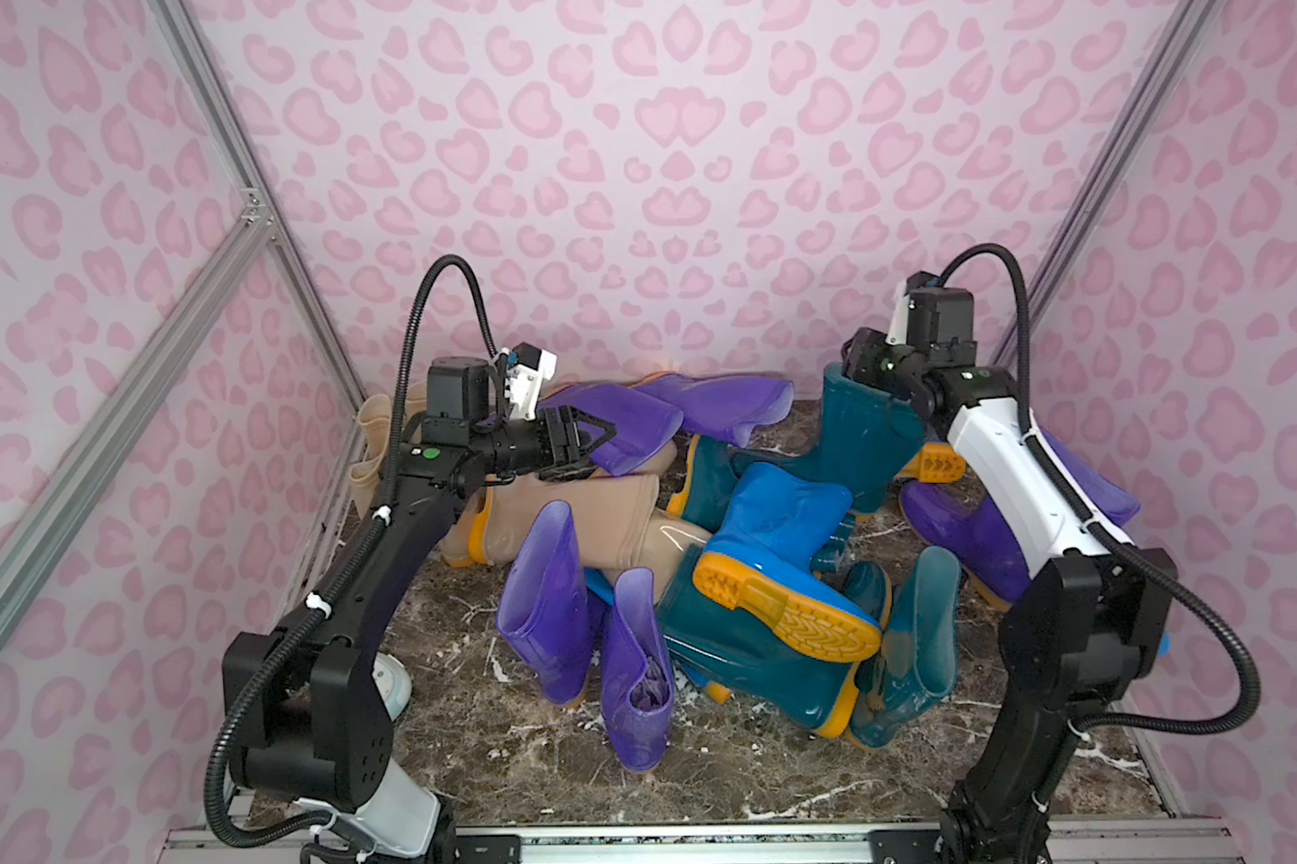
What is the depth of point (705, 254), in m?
1.047
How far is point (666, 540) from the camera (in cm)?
91.8
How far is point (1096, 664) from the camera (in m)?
0.512
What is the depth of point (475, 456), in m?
0.647
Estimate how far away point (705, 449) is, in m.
1.068
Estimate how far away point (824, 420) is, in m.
0.922
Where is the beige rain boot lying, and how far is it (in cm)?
(620, 523), 94.4 cm
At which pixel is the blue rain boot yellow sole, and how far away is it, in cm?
(769, 520), 92.4 cm
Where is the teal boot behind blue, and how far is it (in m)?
(710, 471), 1.043 m
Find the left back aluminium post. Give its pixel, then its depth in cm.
(309, 308), 107.4 cm
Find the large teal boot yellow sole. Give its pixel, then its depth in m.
(811, 685), 0.817 m
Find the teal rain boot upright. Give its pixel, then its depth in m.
(871, 440), 1.027 m
